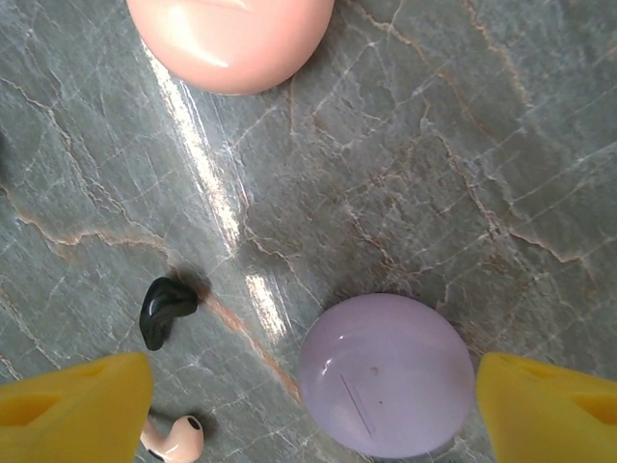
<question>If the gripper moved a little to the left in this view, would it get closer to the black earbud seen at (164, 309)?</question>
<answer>yes</answer>
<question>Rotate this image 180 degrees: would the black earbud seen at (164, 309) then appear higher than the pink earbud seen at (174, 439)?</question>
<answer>no</answer>
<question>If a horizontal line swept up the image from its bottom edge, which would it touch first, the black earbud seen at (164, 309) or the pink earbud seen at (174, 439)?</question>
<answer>the pink earbud</answer>
